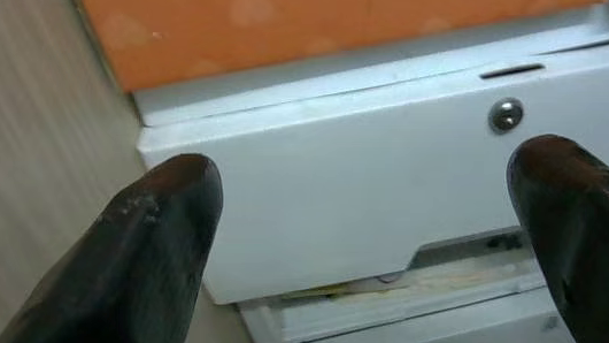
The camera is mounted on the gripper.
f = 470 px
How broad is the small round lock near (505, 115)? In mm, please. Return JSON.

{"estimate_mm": 20}

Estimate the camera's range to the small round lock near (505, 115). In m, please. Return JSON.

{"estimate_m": 0.263}

